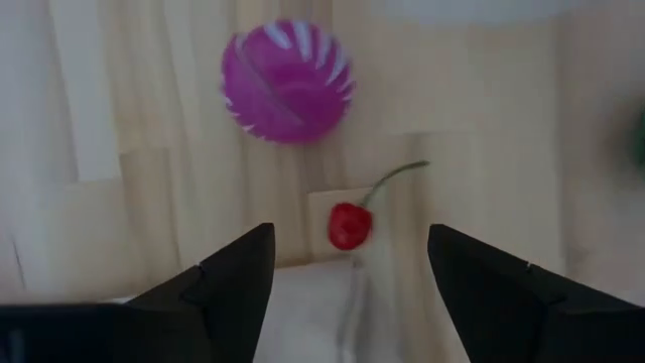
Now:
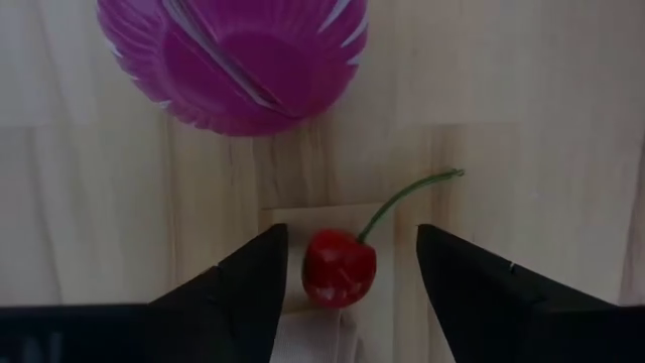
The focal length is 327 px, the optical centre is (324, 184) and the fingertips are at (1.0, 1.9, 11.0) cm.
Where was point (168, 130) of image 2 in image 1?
[244, 144]
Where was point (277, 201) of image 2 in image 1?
[309, 188]
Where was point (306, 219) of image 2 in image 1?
[329, 198]
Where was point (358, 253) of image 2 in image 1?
[361, 215]
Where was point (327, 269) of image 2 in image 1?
[342, 224]
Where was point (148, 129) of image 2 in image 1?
[232, 144]
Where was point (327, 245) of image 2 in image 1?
[341, 212]
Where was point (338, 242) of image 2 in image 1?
[348, 209]
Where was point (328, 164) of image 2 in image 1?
[340, 163]
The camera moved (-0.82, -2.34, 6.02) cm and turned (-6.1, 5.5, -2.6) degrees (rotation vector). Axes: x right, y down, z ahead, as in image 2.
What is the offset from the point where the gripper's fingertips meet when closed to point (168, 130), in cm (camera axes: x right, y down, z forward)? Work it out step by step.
Match in image 1: (244, 144)
Lens distortion: small
Without the rotation = (244, 144) rotated by (6.1, -5.5, 2.6) degrees = (211, 102)
Shift in x = 211 - 168 = 43 px
Pixels from centre = 211 - 324 = -113 px
Depth = (focal length × move right - pixels from centre × move ahead) / shift = (327 × (-0.82) - (-113) × 6.02) / 43 = (-268.14 - (-680.26)) / 43 = 412.12 / 43 = 9.6 cm
Right of the camera = (x - centre x) × depth / focal length = (168 - 324) × 9.6 / 327 = -4.6 cm
Down from the camera = (y - centre y) × depth / focal length = (130 - 184) × 9.6 / 327 = -1.6 cm
From the fingertips = (right, down, depth) - fingertips = (-4.6, -1.6, 9.6) - (1.0, 1.9, 11.0) = (-5.6, -3.5, -1.4) cm
Between the fingers? no
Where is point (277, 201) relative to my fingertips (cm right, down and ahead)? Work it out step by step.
Match in image 1: (309, 188)
Lens distortion: small
Without the rotation = (309, 188) rotated by (6.1, -5.5, 2.6) degrees = (278, 152)
Shift in y = 152 - 201 = -49 px
Pixels from centre = 152 - 184 = -32 px
Depth = (focal length × move down - pixels from centre × move ahead) / shift = (327 × (-2.34) - (-32) × 6.02) / (-49) = (-765.18 - (-192.64)) / (-49) = -572.54 / (-49) = 11.7 cm
Right of the camera = (x - centre x) × depth / focal length = (277 - 324) × 11.7 / 327 = -1.7 cm
Down from the camera = (y - centre y) × depth / focal length = (201 - 184) × 11.7 / 327 = 0.6 cm
From the fingertips = (right, down, depth) - fingertips = (-1.7, 0.6, 11.7) - (1.0, 1.9, 11.0) = (-2.7, -1.3, 0.7) cm
Between the fingers? maybe
